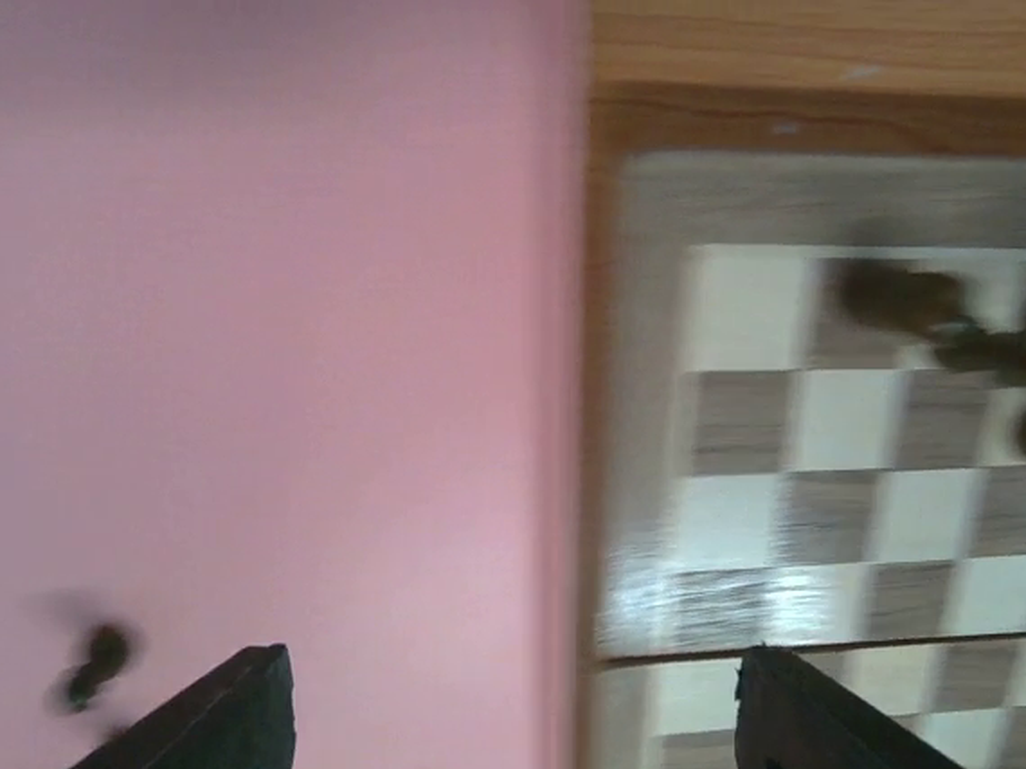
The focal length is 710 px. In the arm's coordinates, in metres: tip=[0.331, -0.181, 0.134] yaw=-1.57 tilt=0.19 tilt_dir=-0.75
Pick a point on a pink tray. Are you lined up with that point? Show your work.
Pink tray: pixel (260, 298)
Where the gripper would land: (464, 436)
Gap right in the image ≈ -0.055 m
Gap up in the image ≈ 0.042 m
Image right, in the arm's axes = (cos(yaw), sin(yaw)) = (cos(-1.57), sin(-1.57)) = (0.001, -1.000)
Image up, in the arm's axes = (-sin(yaw), cos(yaw)) = (1.000, 0.001)
Move = gap right × image right + gap up × image up = -0.055 × (0.001, -1.000) + 0.042 × (1.000, 0.001) = (0.042, 0.055) m
Target = tip + move = (0.331, -0.181) + (0.042, 0.055) = (0.373, -0.126) m
Distance to move = √(0.042² + 0.055²) = 0.069 m
Lined up (within 0.02 m)? 0.069 ≥ 0.02, so no
